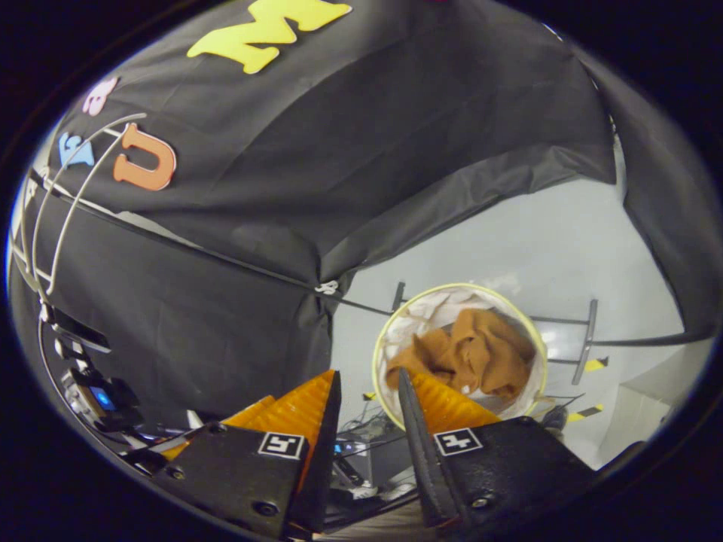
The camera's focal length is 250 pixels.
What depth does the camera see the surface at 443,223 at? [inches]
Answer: 39.9 in
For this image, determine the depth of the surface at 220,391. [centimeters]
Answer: 96.5 cm
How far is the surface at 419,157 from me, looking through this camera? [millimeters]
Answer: 737 mm
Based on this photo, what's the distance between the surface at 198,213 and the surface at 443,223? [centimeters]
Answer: 100.7 cm
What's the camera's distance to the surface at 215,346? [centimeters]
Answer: 104.2 cm
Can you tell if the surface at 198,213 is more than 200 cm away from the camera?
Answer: no
